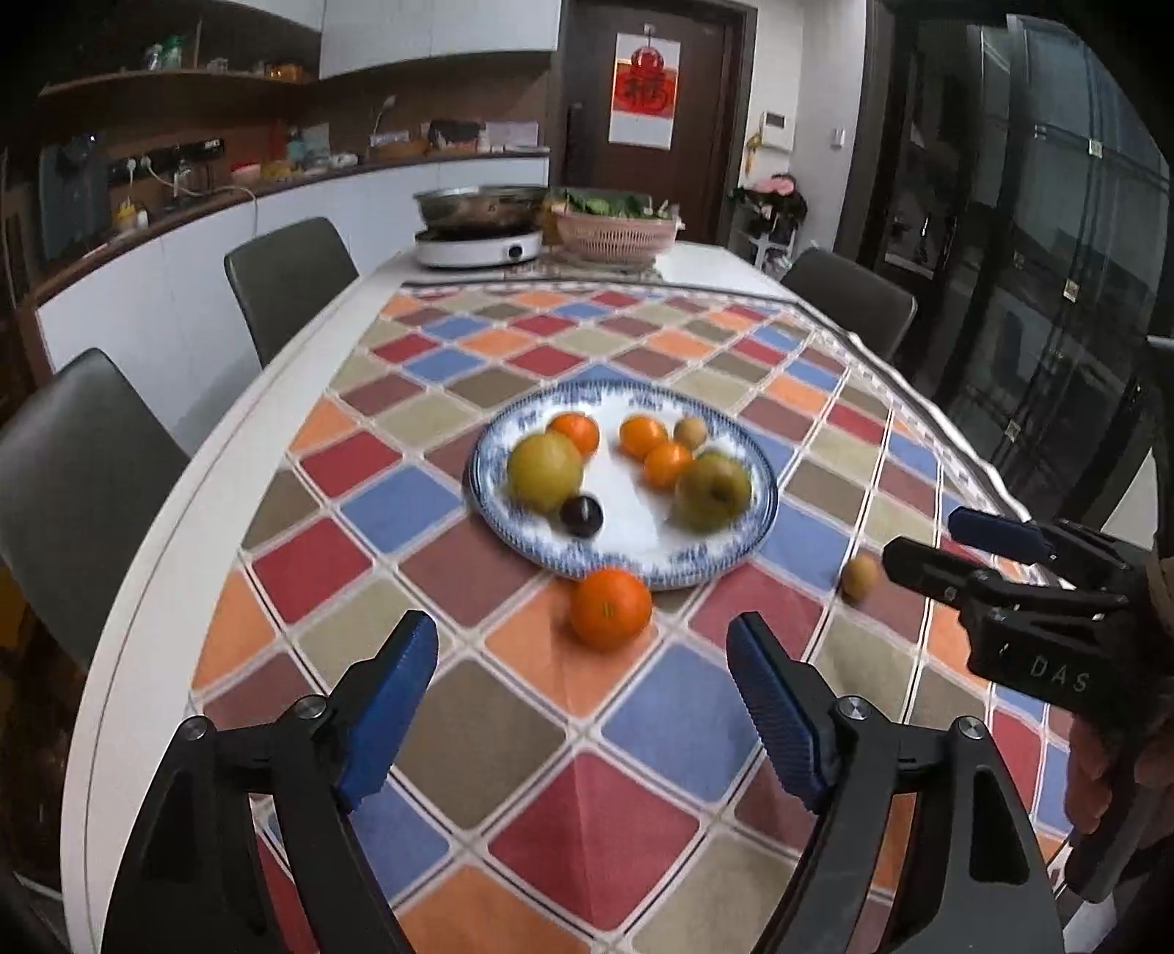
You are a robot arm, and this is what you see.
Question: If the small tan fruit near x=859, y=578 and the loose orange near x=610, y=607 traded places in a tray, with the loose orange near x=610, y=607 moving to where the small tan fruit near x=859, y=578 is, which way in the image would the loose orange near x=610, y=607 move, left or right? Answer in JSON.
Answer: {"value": "right"}

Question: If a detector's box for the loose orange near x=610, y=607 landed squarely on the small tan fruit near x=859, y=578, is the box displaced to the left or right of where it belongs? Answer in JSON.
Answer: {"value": "right"}

